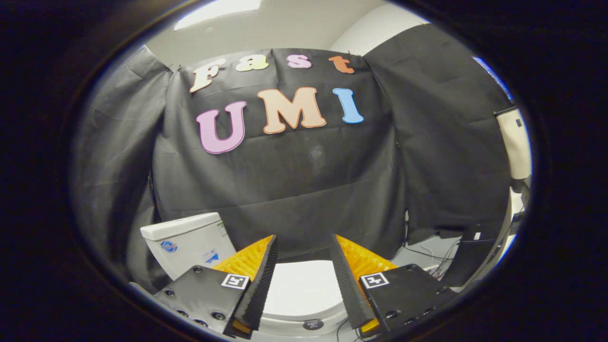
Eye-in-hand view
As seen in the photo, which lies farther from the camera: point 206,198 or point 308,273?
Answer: point 206,198
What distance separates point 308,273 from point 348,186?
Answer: 57.9 cm
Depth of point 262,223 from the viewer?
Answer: 73.5 cm
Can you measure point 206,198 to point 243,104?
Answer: 61.0 cm
